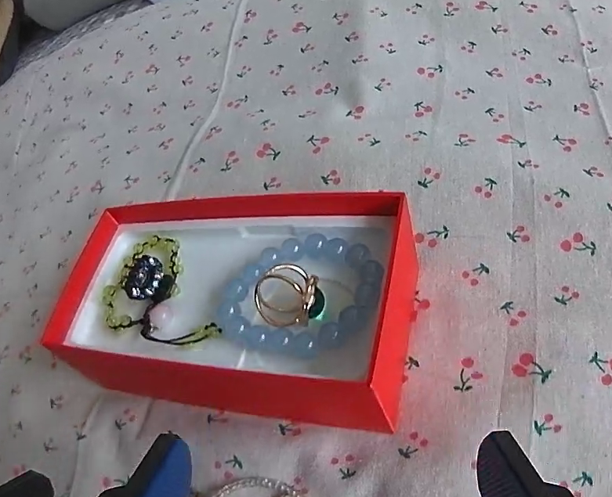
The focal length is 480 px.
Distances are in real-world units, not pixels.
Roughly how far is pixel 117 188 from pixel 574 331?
33.1 centimetres

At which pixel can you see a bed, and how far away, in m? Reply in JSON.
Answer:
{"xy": [606, 171], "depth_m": 0.239}

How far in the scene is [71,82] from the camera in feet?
1.597

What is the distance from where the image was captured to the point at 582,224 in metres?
0.223

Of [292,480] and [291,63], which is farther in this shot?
[291,63]

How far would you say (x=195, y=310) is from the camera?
230mm

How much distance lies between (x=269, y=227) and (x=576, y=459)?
17.8 cm

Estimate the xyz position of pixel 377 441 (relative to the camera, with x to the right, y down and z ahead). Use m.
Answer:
(0.031, 0.083, 0.196)

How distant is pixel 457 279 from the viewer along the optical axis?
0.766ft

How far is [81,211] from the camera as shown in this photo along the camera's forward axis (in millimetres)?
366

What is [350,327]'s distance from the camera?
0.192 metres

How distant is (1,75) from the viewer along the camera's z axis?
0.742m

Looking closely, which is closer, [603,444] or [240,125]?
[603,444]

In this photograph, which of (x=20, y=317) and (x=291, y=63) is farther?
(x=291, y=63)

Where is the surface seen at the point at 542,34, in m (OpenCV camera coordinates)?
(0.177, -0.172, 0.316)

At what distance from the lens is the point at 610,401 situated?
16.8 centimetres

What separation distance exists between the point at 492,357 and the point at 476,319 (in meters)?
0.021

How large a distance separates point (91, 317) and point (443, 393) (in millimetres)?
188
